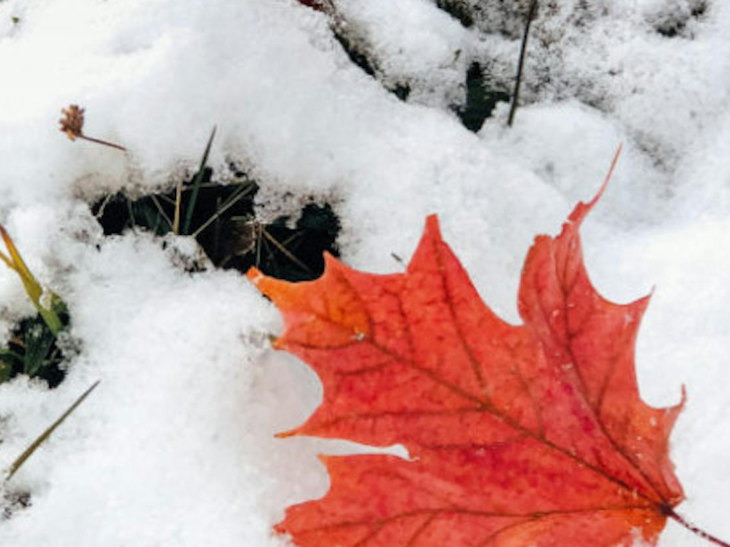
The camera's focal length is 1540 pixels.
The red maple leaf at (475, 418) appears at a camera distance of 36.1cm.
